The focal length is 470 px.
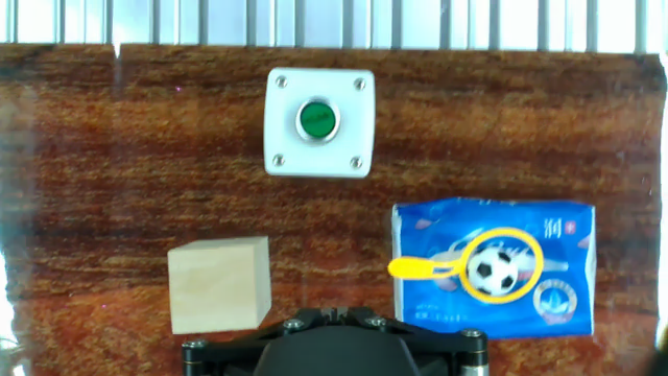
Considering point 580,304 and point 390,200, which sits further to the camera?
point 390,200

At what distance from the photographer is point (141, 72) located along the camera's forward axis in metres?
0.387

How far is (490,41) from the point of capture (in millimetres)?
379

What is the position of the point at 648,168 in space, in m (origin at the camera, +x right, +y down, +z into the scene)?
(0.255, -0.021, 0.388)

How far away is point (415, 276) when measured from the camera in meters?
0.312

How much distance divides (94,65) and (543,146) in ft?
1.227

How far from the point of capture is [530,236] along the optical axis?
0.309m

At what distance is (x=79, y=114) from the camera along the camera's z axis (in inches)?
15.47

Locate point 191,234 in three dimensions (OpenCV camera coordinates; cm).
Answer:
(-12.1, 3.3, 38.9)

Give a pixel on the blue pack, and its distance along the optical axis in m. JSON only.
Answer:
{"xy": [552, 235], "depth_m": 0.309}

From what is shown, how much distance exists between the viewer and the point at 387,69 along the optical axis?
381mm

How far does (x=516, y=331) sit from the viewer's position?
1.025ft

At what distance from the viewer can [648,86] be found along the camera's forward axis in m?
0.380

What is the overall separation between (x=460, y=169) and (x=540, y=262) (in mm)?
107

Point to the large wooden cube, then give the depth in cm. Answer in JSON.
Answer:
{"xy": [218, 284], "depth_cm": 31.1}

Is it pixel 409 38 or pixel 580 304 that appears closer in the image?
pixel 580 304

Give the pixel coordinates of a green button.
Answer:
(317, 123)

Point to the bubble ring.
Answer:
[475,267]

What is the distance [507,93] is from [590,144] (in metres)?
0.080

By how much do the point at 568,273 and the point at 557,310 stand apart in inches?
1.02
